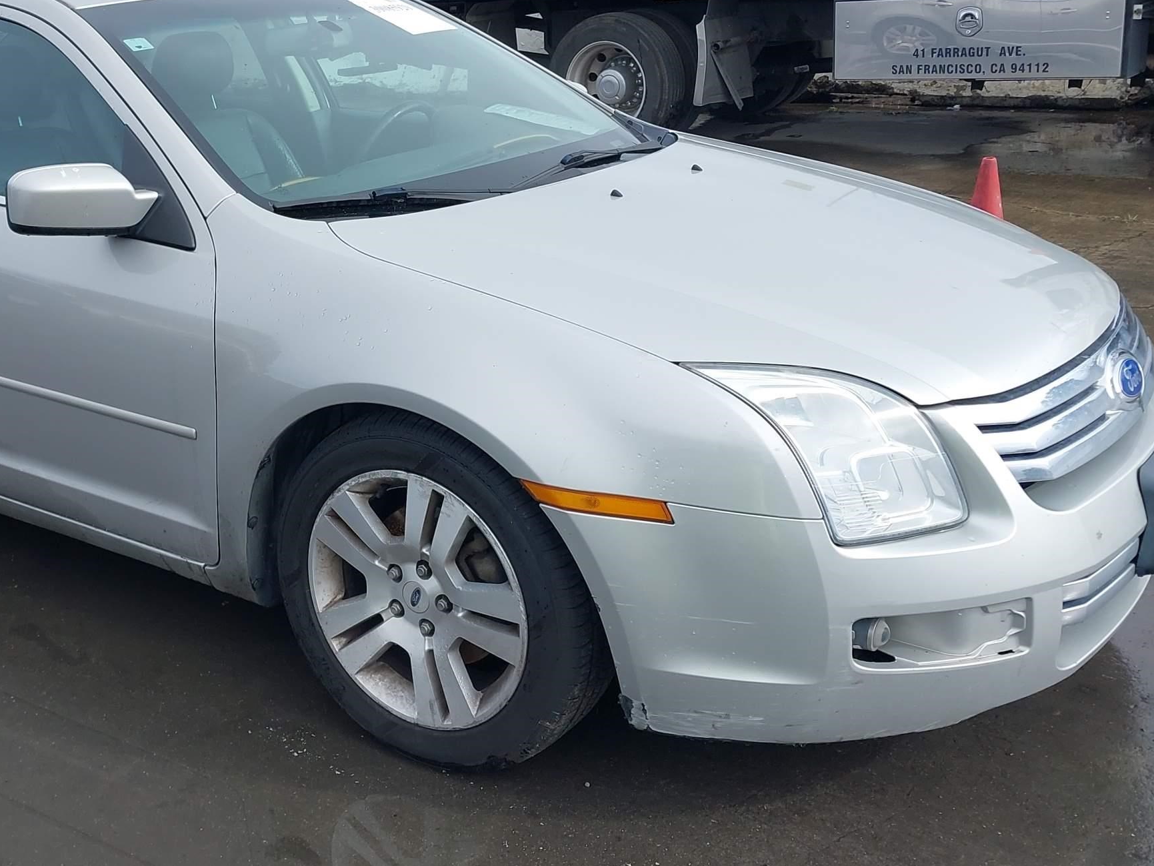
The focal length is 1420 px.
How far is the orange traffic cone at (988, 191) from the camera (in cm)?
600.4
